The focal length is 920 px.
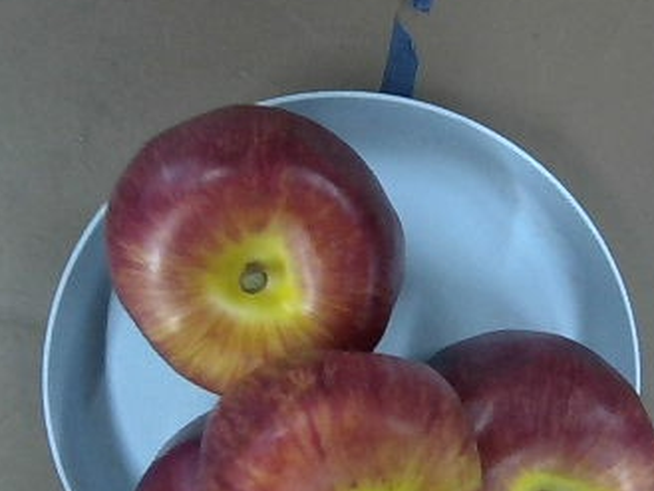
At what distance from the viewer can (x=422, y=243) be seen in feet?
0.95

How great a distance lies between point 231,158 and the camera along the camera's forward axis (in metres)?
0.22

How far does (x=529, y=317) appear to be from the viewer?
0.960ft

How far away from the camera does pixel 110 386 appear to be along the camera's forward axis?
0.30 metres

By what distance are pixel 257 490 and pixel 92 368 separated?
0.449 ft

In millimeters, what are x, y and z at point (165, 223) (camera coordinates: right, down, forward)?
(-38, -5, 222)

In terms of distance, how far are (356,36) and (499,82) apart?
4.6 centimetres

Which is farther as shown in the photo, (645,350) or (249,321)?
(645,350)

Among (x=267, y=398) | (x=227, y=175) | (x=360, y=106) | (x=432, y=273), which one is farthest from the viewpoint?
(x=432, y=273)

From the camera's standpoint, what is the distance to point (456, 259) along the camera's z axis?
0.29 meters

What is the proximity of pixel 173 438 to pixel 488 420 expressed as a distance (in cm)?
9.7

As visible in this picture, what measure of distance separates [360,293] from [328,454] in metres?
0.06

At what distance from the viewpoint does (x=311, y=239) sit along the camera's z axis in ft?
0.73

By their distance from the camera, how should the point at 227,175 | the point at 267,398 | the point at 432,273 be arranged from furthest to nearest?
the point at 432,273, the point at 227,175, the point at 267,398

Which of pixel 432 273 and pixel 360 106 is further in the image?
pixel 432 273

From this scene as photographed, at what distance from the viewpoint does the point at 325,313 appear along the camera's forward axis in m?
0.23

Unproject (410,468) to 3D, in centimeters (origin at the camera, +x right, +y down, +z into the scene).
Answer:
(1.6, 4.2, 17.5)

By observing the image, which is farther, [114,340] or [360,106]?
[114,340]

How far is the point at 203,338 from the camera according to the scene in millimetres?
225

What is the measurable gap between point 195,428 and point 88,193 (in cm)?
8.1

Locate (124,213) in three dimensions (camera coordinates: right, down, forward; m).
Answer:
(-0.049, -0.008, 0.226)

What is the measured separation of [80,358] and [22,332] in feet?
0.08

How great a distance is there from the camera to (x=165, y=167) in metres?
0.22
